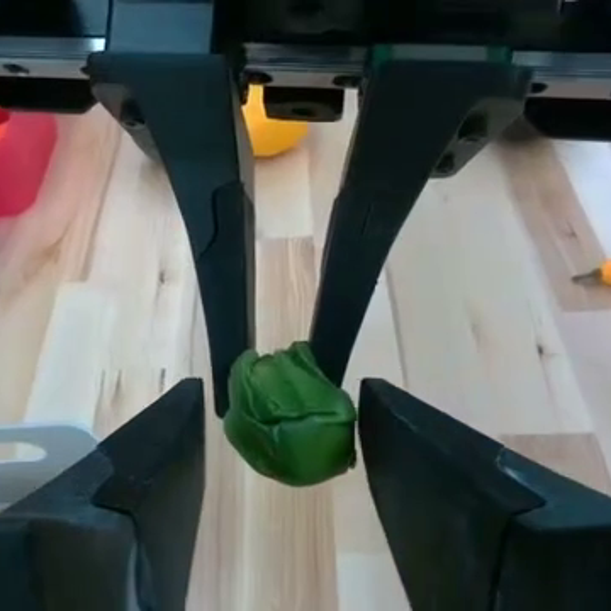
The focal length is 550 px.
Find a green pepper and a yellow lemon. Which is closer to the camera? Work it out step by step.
Green pepper: pixel (291, 416), depth: about 10.4 cm
Yellow lemon: pixel (277, 134), depth: about 40.3 cm
Compare the depths: 10.4 < 40.3
Closer: green pepper
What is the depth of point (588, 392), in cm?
28.7
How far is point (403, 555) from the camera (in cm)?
8.5
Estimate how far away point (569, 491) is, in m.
0.063
